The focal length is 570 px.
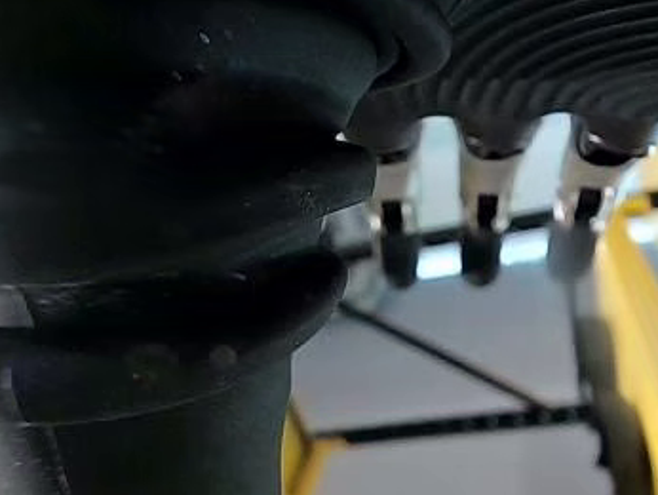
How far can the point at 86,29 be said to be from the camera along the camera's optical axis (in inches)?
2.04

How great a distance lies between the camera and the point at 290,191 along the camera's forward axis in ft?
0.217

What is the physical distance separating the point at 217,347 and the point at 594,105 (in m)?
0.072

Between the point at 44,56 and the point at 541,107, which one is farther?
the point at 541,107

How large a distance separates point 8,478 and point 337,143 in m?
0.058

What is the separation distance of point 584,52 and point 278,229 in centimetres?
5.2

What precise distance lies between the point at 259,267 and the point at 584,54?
0.182 ft

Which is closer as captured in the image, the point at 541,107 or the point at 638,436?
the point at 541,107

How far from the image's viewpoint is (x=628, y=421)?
2.113 ft

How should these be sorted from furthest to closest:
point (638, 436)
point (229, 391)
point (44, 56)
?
point (638, 436), point (229, 391), point (44, 56)

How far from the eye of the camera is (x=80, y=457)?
7.1 cm

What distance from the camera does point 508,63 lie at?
0.290 ft

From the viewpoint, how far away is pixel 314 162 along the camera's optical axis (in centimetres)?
6.9

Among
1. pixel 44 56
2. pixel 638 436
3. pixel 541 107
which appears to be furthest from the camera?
pixel 638 436

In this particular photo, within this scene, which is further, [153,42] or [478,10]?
[478,10]

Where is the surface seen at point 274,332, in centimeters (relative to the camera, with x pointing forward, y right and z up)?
(7.1, -0.6, -1.1)

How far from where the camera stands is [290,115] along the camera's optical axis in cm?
6.7

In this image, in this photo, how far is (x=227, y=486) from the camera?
0.080m

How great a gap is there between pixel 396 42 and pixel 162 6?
3.1 centimetres

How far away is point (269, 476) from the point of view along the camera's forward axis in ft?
0.287

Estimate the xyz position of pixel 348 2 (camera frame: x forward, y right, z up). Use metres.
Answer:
(0.064, 0.002, 0.025)

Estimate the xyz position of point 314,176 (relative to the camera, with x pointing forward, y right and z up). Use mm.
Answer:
(69, -1, 8)

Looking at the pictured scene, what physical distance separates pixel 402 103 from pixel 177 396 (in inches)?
2.39
